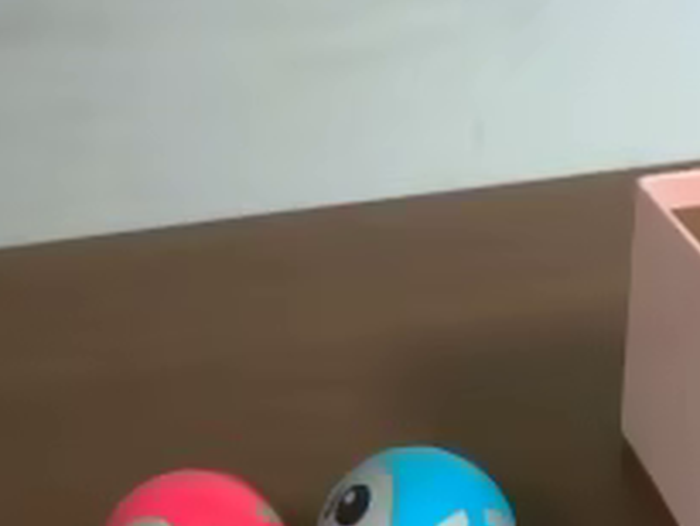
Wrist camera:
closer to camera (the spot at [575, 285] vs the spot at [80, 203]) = the spot at [575, 285]
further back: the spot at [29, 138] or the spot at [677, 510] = the spot at [29, 138]
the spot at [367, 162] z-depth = 62.9 centimeters
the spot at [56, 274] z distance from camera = 58.7 centimeters
